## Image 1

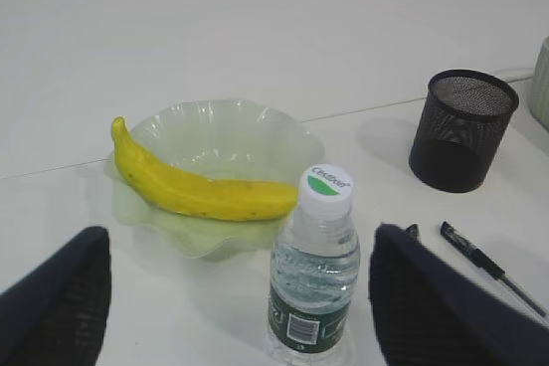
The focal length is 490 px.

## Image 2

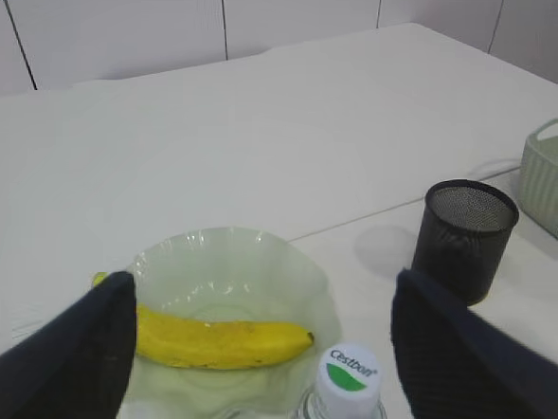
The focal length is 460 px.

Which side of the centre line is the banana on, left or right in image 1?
Left
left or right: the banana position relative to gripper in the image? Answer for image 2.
Left
